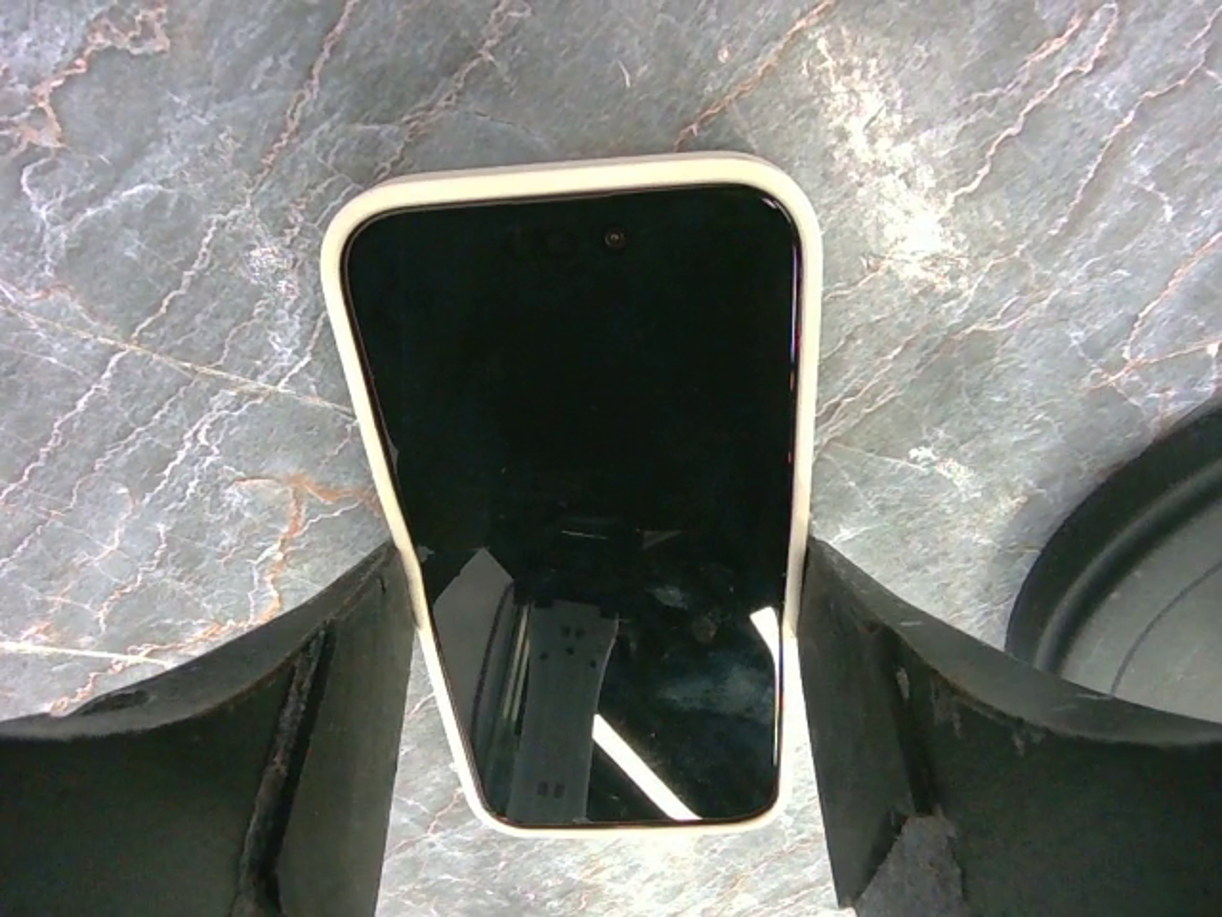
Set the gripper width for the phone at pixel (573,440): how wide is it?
roughly 0.076m
